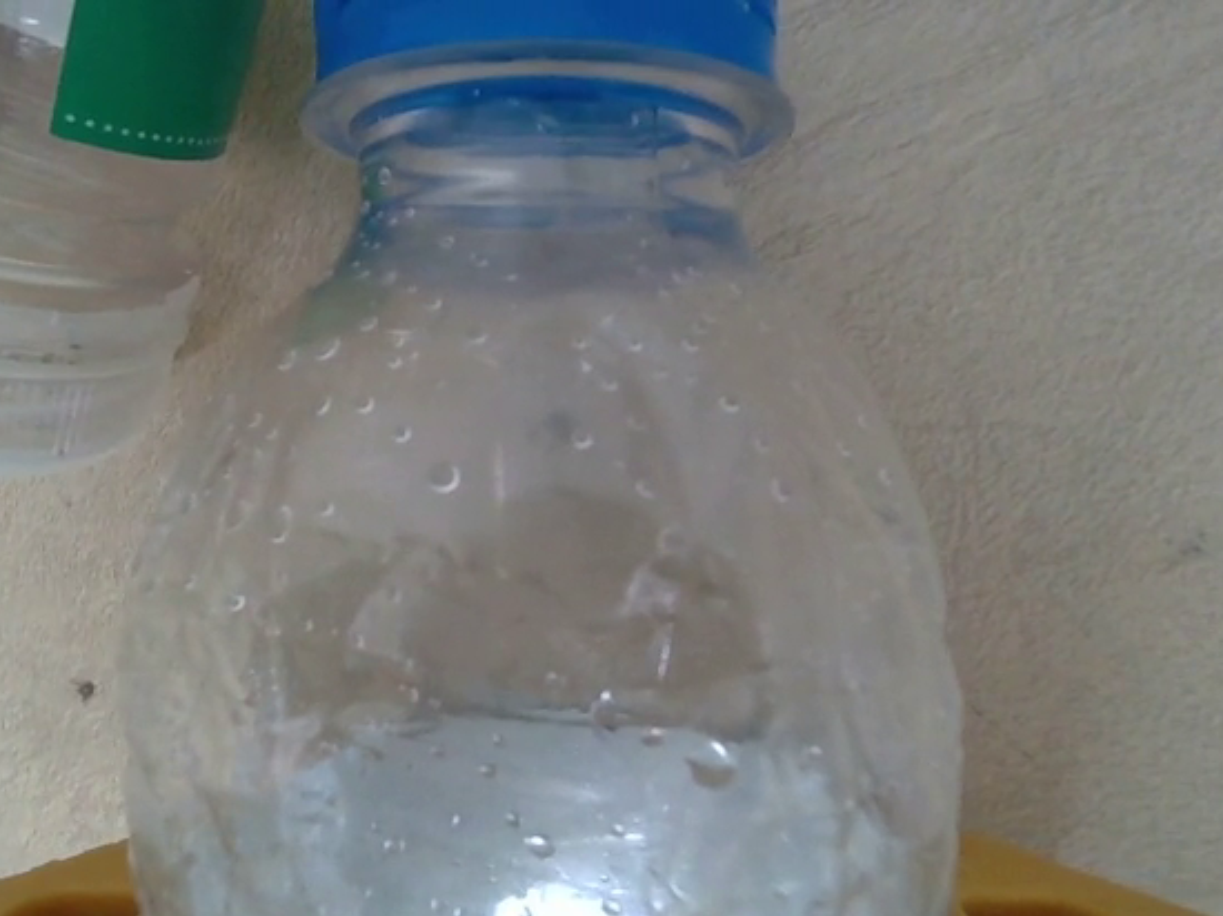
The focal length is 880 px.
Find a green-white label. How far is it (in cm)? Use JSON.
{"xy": [152, 67], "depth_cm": 6.2}
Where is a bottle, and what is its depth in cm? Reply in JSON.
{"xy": [543, 710], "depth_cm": 5.9}
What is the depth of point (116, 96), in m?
0.062
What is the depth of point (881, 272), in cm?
8.0
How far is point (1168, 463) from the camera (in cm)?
7.7
